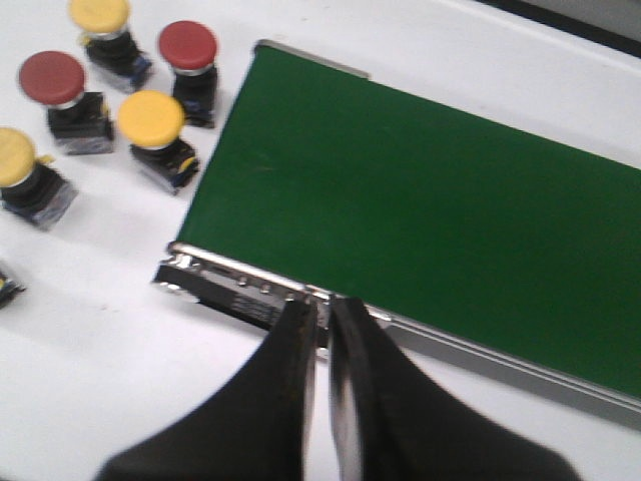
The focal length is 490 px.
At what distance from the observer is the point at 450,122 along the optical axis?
0.326 meters

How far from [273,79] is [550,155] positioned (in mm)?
189

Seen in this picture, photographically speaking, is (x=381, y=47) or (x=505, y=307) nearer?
(x=505, y=307)

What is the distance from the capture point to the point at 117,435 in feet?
0.974

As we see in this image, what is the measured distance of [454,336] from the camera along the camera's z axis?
27.8cm

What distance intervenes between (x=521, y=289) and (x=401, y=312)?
75 mm

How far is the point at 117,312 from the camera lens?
0.322m

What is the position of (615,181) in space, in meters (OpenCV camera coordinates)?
(0.193, -0.024, 0.326)

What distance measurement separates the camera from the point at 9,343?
1.009 ft

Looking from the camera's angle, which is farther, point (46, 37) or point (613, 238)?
point (46, 37)

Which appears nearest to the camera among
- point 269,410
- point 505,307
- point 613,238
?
point 269,410

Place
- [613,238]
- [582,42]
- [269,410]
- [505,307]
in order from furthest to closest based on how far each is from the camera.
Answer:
1. [582,42]
2. [613,238]
3. [505,307]
4. [269,410]

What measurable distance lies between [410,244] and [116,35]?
234 millimetres

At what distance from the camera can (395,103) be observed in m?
0.326

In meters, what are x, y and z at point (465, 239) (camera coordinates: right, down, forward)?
(0.087, 0.013, 0.298)

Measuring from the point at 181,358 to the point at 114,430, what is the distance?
0.179 ft

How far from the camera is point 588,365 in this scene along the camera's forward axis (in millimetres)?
279

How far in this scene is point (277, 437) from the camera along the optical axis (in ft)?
0.205

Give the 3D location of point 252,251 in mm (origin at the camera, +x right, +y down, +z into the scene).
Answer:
(-39, 18, 277)

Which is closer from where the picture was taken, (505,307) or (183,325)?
(505,307)

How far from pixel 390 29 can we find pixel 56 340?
356 millimetres

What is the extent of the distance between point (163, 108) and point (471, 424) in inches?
10.75

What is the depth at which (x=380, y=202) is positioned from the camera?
29.9cm
